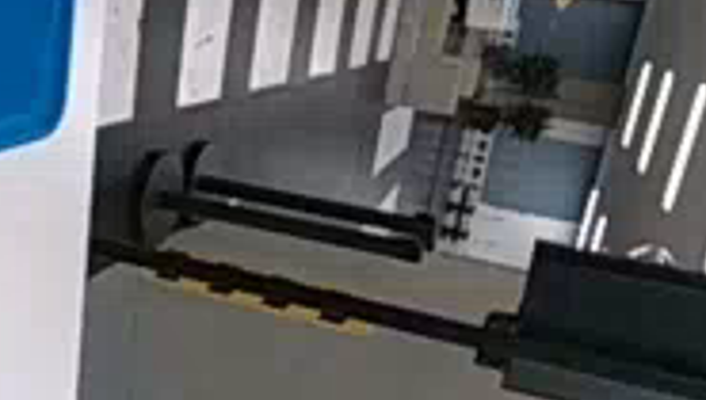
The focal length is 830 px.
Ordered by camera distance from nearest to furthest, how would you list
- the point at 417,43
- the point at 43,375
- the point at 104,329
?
the point at 43,375 < the point at 104,329 < the point at 417,43

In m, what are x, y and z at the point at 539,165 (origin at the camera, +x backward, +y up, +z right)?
(-11.451, 0.422, 2.403)

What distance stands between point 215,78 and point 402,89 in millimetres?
4248

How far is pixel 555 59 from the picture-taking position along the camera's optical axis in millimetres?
11166

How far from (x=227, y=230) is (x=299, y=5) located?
1.332m

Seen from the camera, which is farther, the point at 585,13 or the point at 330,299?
the point at 585,13

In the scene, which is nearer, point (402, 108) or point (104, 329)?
point (104, 329)

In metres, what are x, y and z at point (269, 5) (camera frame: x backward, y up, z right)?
(-3.444, 0.790, -0.355)

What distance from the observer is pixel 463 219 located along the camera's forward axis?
11.703 metres

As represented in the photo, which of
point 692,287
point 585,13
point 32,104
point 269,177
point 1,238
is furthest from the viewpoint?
point 585,13

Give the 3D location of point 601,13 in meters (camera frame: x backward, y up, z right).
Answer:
(-10.849, 2.246, 2.952)

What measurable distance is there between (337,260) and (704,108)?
5.652 meters

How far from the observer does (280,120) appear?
400.2 cm

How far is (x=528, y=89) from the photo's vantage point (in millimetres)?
11231

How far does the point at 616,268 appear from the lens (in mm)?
1763

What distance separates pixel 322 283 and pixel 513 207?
919.3 cm

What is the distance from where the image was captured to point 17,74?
0.455 metres

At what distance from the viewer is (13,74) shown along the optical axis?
455mm

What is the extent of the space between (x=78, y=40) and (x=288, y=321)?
2.073 m

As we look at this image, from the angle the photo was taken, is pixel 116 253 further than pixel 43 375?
Yes

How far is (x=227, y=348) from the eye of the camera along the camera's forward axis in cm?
267.9

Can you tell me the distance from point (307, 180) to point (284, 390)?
7.428 ft

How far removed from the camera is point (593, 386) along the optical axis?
5.842 ft
